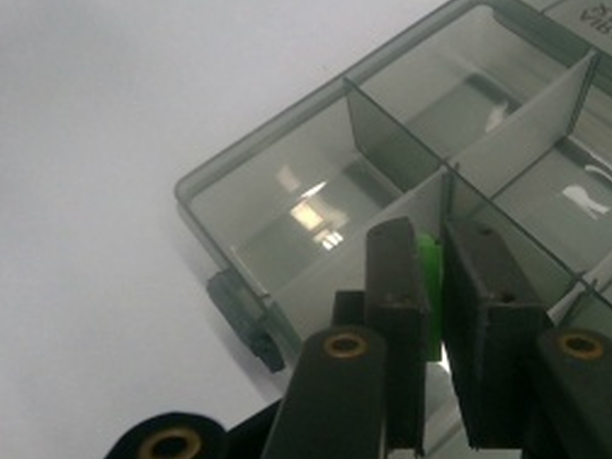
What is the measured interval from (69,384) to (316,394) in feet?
0.49

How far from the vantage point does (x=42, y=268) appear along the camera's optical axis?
0.21m

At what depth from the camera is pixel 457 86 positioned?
21.0 centimetres

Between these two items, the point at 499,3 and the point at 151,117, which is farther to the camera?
the point at 151,117

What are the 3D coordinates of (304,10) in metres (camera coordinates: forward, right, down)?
(0.251, 0.000, -0.102)

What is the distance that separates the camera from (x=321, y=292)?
0.14 meters

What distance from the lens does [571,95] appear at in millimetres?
162

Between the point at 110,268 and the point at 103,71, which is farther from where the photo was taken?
the point at 103,71

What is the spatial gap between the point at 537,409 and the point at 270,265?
5.06 inches

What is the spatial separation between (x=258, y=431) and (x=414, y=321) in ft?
0.09

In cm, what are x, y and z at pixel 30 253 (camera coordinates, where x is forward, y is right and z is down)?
(21.4, -10.3, 0.9)

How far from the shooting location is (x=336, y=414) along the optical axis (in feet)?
0.19

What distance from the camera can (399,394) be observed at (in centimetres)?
7.6

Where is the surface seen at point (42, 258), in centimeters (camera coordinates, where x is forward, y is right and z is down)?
(21.2, -9.7, 1.1)

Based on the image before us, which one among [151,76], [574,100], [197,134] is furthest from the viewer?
[151,76]

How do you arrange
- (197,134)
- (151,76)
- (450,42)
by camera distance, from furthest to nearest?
(151,76) → (197,134) → (450,42)

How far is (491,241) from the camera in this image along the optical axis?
0.292 feet

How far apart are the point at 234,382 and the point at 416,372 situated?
0.11 metres

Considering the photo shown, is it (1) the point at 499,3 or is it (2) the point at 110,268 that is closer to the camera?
(1) the point at 499,3

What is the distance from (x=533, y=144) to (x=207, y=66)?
14.7 cm

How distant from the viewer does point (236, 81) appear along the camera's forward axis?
0.24 meters

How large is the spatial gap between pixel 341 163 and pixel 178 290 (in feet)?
0.24

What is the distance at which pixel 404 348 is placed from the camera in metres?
0.07
